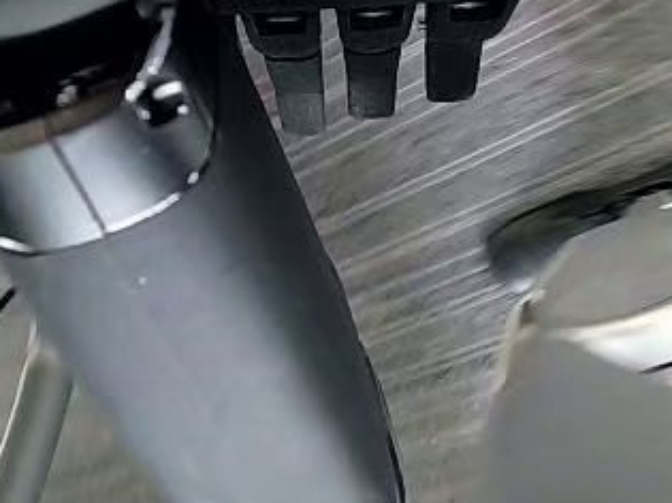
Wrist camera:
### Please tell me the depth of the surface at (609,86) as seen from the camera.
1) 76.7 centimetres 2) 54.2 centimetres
2)

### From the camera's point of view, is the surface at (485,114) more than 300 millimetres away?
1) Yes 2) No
1)

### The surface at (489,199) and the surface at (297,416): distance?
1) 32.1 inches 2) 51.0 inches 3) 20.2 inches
3)

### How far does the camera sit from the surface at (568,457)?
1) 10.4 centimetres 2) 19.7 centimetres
2)

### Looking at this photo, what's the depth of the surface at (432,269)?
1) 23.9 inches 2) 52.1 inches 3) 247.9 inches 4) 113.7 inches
1)

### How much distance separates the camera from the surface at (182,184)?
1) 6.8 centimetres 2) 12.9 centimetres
1)

